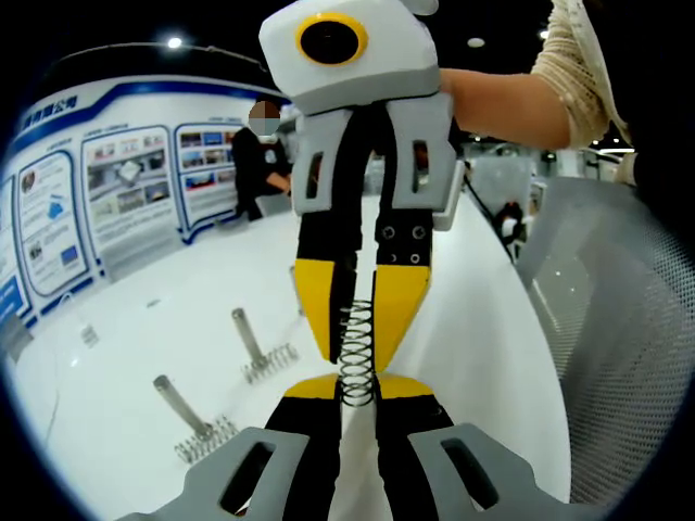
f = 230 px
- How far is it from the surface at (x=361, y=389) over to the surface at (x=299, y=339)?
- Straight line: 13.8 cm.
- Can you tell how far the surface at (x=318, y=368) is from the camera?
- 17.8 cm, roughly.
- Does the camera see the surface at (x=319, y=386) from a shorter distance than the surface at (x=490, y=280)?
- Yep
- Report the point-to-point distance between the surface at (x=319, y=386) and the surface at (x=481, y=162).
- Roughly 160.2 cm in a straight line.
- How far apart, point to point, are the surface at (x=442, y=208) and the surface at (x=490, y=280)?
- That's roughly 25.0 cm.
